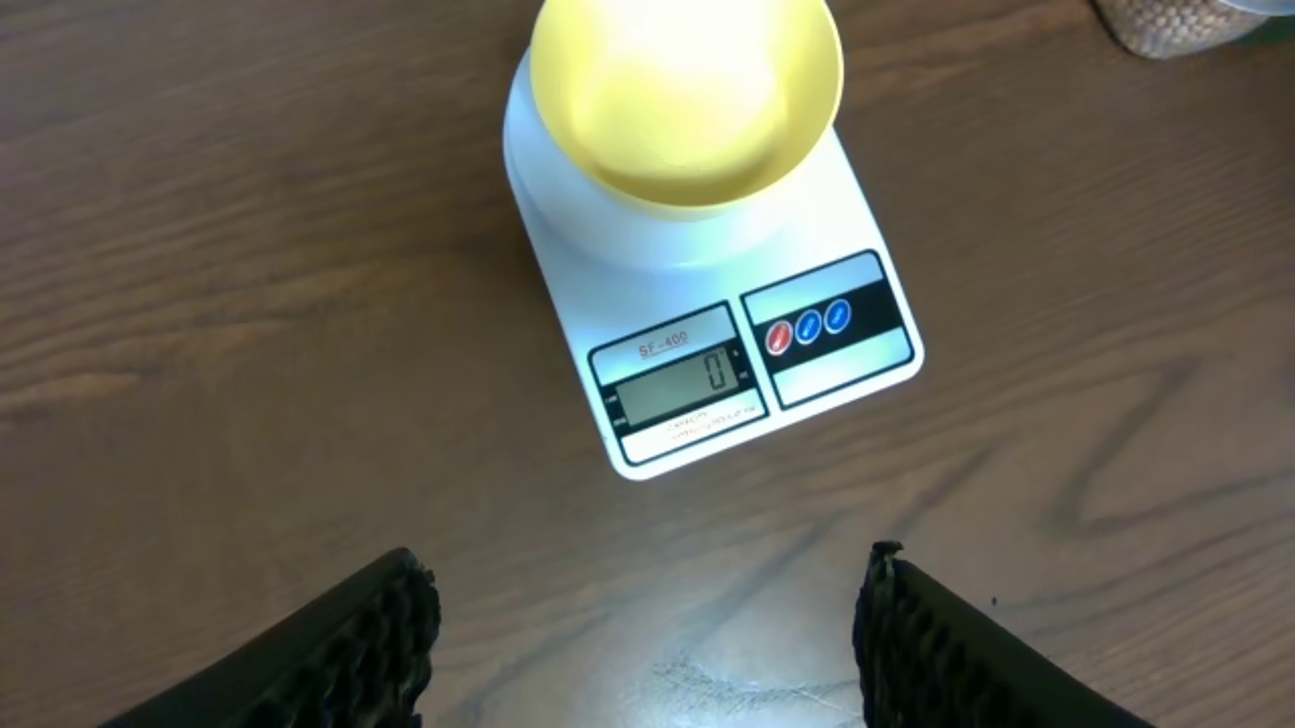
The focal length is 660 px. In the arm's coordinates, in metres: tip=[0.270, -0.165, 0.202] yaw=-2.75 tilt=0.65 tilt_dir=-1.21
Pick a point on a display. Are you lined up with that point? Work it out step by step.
Display: pixel (672, 387)
Spot straight below the gripper: (638, 526)
Offset right in the picture ≈ 0.013 m
Offset up in the picture ≈ 0.062 m
Picture right, in the arm's axes = (cos(yaw), sin(yaw)) = (cos(-2.75), sin(-2.75)) = (-0.924, -0.382)
Picture up, in the arm's axes = (-sin(yaw), cos(yaw)) = (0.382, -0.924)
Move = offset right · picture right + offset up · picture up = 0.013 · (-0.924, -0.382) + 0.062 · (0.382, -0.924) = (0.012, -0.062) m
New position = tip + move = (0.270, -0.165) + (0.012, -0.062) = (0.282, -0.227) m
Length of the move = √(0.012² + (-0.062)²) = 0.063 m
Lined up (within 0.02 m)? 0.063 ≥ 0.02, so no
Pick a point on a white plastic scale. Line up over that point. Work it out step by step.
White plastic scale: pixel (735, 314)
Spot straight below the gripper: (638, 526)
Offset right in the picture ≈ 0.042 m
Offset up in the picture ≈ 0.094 m
Picture right, in the arm's axes = (cos(yaw), sin(yaw)) = (cos(-2.75), sin(-2.75)) = (-0.924, -0.382)
Picture up, in the arm's axes = (-sin(yaw), cos(yaw)) = (0.382, -0.924)
Move = offset right · picture right + offset up · picture up = 0.042 · (-0.924, -0.382) + 0.094 · (0.382, -0.924) = (-0.003, -0.103) m
New position = tip + move = (0.270, -0.165) + (-0.003, -0.103) = (0.267, -0.268) m
Length of the move = √((-0.003)² + (-0.103)²) = 0.103 m
Lined up already (within 0.02 m)? 0.103 ≥ 0.02, so no
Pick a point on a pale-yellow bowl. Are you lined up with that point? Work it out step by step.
Pale-yellow bowl: pixel (684, 83)
Spot straight below the gripper: (638, 526)
Offset right in the picture ≈ 0.017 m
Offset up in the picture ≈ 0.191 m
Picture right, in the arm's axes = (cos(yaw), sin(yaw)) = (cos(-2.75), sin(-2.75)) = (-0.924, -0.382)
Picture up, in the arm's axes = (-sin(yaw), cos(yaw)) = (0.382, -0.924)
Move = offset right · picture right + offset up · picture up = 0.017 · (-0.924, -0.382) + 0.191 · (0.382, -0.924) = (0.057, -0.183) m
New position = tip + move = (0.270, -0.165) + (0.057, -0.183) = (0.327, -0.348) m
Length of the move = √(0.057² + (-0.183)²) = 0.192 m
Lined up (within 0.02 m)? 0.192 ≥ 0.02, so no
